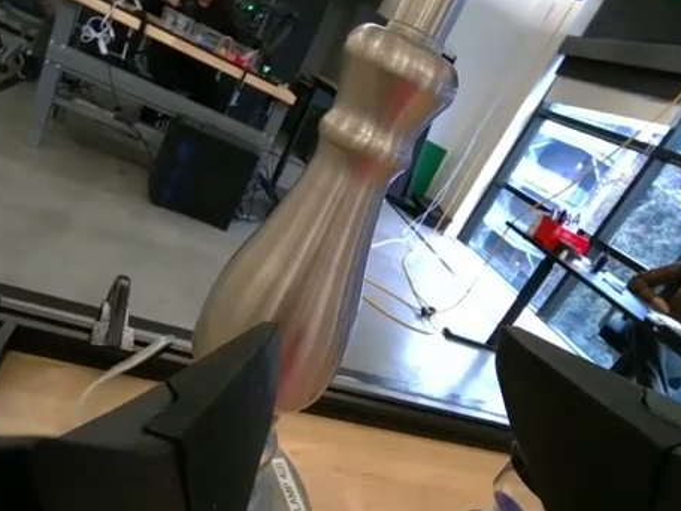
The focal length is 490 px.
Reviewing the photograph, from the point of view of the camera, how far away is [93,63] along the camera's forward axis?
2433 mm

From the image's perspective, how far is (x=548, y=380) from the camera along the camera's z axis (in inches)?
3.24

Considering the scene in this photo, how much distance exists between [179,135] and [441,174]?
3.605 meters

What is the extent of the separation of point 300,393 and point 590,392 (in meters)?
0.126

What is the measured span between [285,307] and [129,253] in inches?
83.12

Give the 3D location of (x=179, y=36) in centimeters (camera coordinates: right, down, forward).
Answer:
(-82.0, -111.5, 246.4)

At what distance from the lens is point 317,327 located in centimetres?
17.3

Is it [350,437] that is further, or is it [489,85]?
[489,85]

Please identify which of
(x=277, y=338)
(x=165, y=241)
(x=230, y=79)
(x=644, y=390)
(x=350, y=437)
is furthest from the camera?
(x=230, y=79)

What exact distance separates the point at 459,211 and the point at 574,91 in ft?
5.230

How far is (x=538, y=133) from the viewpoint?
4.974 metres

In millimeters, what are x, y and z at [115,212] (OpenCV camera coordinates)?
(-1091, -206, 2340)

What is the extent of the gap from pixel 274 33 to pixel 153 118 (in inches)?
35.68

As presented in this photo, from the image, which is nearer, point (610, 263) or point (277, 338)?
point (277, 338)

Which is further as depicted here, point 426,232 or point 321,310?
point 426,232

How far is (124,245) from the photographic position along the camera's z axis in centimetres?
211.7

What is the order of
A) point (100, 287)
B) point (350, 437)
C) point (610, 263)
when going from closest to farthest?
1. point (350, 437)
2. point (100, 287)
3. point (610, 263)

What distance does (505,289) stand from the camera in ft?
14.249

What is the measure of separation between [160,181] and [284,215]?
2612 millimetres

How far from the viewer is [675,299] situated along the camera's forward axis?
8.822 ft

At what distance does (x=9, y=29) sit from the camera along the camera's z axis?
10.915 ft

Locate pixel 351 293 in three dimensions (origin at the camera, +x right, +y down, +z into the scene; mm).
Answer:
(4, 14, 175)

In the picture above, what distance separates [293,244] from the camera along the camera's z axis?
166 millimetres
